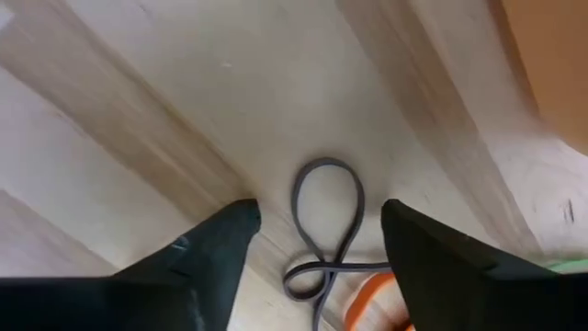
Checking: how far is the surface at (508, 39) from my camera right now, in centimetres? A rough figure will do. ~10 centimetres
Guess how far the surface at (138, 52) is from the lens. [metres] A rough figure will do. ~0.08 metres
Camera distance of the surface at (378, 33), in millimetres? ~88 millimetres
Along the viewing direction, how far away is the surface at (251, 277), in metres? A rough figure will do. ~0.11 metres
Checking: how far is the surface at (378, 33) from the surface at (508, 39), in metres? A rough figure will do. ~0.04 metres
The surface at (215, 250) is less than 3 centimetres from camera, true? No
